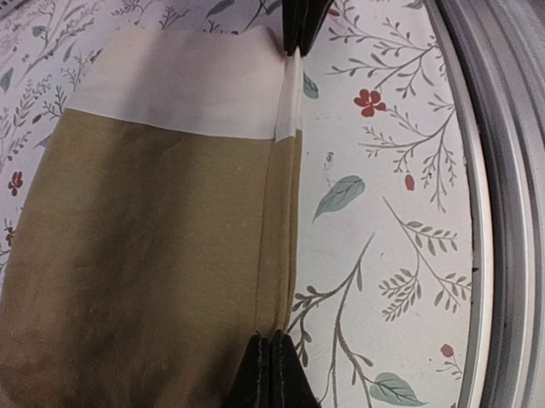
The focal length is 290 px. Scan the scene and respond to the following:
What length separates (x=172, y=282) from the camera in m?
0.119

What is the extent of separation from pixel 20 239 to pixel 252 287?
0.454 feet

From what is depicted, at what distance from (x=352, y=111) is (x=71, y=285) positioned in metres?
0.172

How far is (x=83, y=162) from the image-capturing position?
13.7 cm

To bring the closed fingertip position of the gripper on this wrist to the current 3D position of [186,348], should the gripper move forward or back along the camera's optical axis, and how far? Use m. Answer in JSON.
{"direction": "forward", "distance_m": 0.017}

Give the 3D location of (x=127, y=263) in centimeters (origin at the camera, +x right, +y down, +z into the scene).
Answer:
(-6.6, 3.0, 12.2)

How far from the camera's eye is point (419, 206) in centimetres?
13.1

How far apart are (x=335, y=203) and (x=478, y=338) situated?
116 millimetres

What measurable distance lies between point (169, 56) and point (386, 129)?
136 mm

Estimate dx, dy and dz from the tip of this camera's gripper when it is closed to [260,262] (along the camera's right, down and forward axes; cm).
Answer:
(-0.5, -2.5, 2.9)

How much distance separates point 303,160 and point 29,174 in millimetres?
171

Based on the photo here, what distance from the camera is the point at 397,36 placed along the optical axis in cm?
16.3

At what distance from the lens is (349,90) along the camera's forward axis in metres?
0.150

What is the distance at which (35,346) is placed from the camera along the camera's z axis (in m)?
0.106

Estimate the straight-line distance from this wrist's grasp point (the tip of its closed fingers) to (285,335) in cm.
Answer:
1.0

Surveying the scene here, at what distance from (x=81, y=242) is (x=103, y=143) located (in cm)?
5.5

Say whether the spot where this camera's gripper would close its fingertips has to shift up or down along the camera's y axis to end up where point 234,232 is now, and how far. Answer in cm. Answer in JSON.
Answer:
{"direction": "up", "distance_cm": 3.8}

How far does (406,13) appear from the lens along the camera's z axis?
17.0 centimetres

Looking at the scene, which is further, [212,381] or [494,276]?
[494,276]

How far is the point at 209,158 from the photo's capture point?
0.448ft

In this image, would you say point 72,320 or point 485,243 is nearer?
point 72,320

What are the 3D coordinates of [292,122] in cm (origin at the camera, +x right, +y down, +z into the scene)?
(1.1, -3.8, 13.9)

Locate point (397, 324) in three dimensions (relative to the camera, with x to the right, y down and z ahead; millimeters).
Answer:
(58, 57, 116)

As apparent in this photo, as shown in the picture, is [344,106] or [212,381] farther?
[344,106]

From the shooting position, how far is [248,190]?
13.2cm
